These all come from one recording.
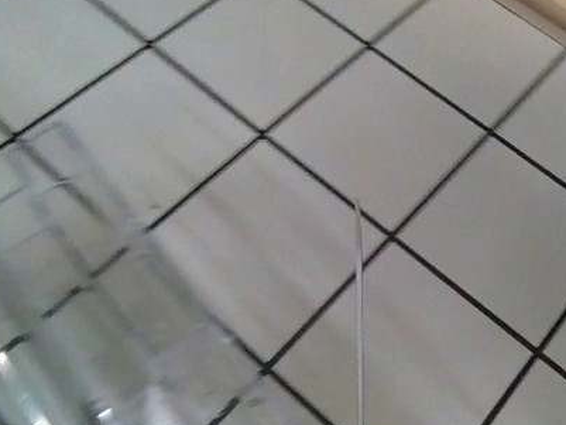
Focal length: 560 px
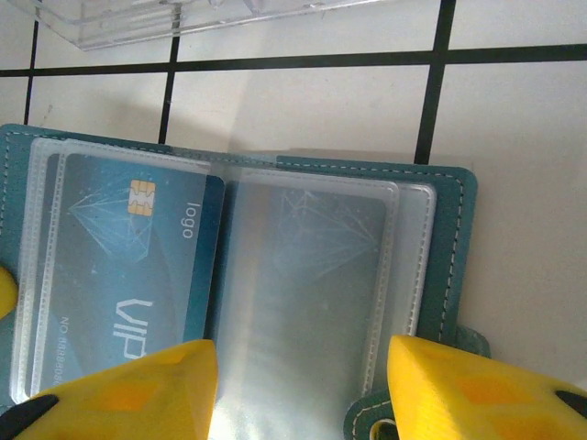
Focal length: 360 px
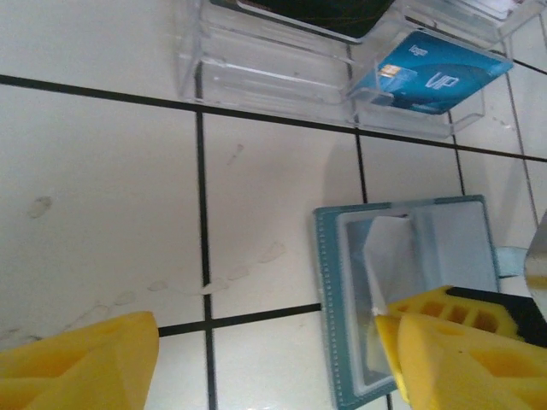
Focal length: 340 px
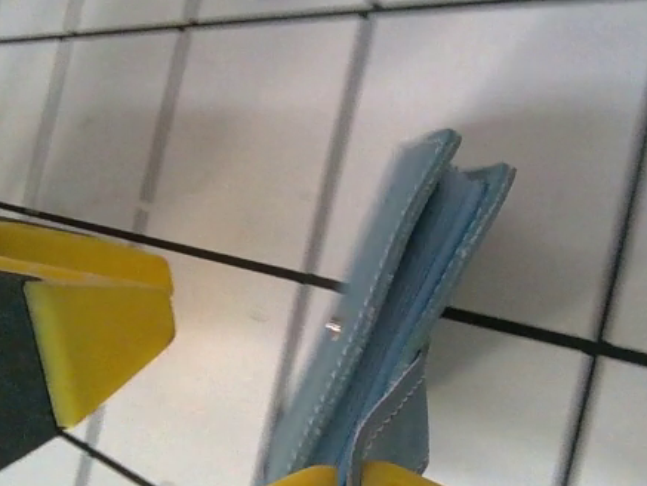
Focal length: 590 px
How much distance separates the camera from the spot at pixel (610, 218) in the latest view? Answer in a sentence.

It's roughly 0.158 meters from the lens.

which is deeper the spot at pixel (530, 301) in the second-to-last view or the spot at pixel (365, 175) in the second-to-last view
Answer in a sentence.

The spot at pixel (365, 175) in the second-to-last view is farther.

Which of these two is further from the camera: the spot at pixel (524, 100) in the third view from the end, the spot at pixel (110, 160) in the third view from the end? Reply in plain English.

Looks like the spot at pixel (110, 160) in the third view from the end.

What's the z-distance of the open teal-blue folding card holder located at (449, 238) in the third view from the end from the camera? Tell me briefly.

Close to 0.090 meters.

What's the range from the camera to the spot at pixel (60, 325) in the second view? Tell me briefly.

Around 0.122 meters.

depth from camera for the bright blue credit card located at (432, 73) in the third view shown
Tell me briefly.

Somewhere near 0.195 meters.

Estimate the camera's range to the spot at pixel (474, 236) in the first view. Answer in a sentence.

The depth is 0.305 meters.

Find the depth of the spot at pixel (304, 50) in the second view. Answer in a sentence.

The camera is 0.116 meters from the spot at pixel (304, 50) in the second view.

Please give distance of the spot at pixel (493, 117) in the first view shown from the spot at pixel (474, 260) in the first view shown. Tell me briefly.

Straight line: 0.101 meters.

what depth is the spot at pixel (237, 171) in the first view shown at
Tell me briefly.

Around 0.328 meters.

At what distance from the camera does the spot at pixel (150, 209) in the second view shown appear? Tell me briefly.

About 0.115 meters.

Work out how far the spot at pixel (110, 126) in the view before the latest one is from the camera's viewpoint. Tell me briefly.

0.141 meters.

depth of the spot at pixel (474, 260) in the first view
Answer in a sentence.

Its depth is about 0.298 meters.

